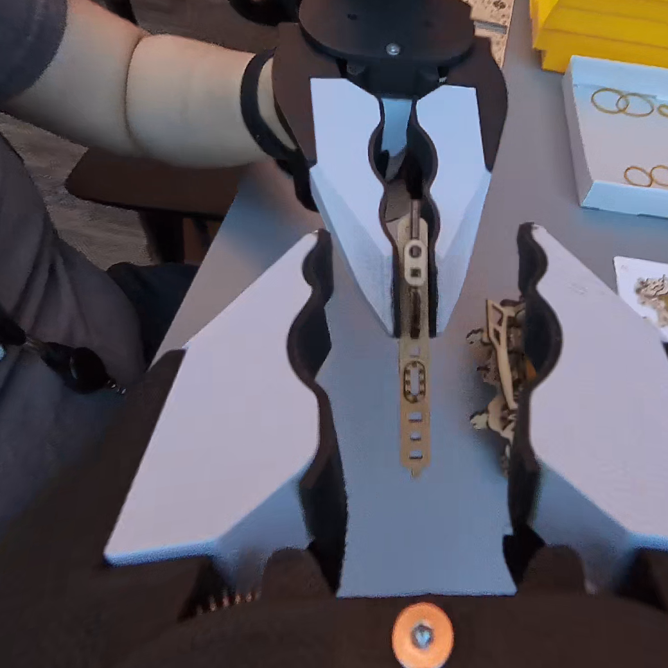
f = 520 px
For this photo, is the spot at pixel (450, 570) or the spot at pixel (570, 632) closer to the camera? spot at pixel (570, 632)
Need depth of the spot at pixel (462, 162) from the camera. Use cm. 17.7
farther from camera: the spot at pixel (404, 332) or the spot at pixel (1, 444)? spot at pixel (1, 444)
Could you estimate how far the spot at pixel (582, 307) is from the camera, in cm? 9.4
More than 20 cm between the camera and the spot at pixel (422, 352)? no
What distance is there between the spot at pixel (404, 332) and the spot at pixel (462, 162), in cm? 6.7
